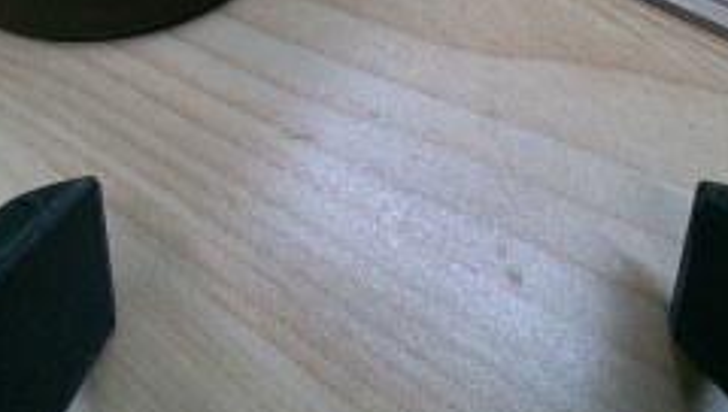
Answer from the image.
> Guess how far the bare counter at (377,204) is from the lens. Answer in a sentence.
Looking through the camera, the bare counter at (377,204) is about 0.11 meters away.
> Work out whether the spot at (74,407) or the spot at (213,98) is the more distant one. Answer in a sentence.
Of the spot at (74,407) and the spot at (213,98), the one with the larger depth is the spot at (213,98).
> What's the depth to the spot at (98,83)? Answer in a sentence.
The spot at (98,83) is at a depth of 0.12 meters.
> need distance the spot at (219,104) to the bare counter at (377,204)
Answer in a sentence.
The distance separating the spot at (219,104) and the bare counter at (377,204) is roughly 0.03 meters.
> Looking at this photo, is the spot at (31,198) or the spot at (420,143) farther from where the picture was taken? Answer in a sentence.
Looking at the spot at (31,198) and the spot at (420,143), the one further back is the spot at (420,143).
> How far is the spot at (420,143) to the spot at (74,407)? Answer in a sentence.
The distance separating the spot at (420,143) and the spot at (74,407) is roughly 0.07 meters.
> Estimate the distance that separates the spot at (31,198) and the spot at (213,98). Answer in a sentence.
The straight-line distance between the spot at (31,198) and the spot at (213,98) is 0.05 meters.
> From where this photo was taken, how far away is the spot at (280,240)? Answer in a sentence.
Seen from the camera, the spot at (280,240) lies at a depth of 0.11 meters.
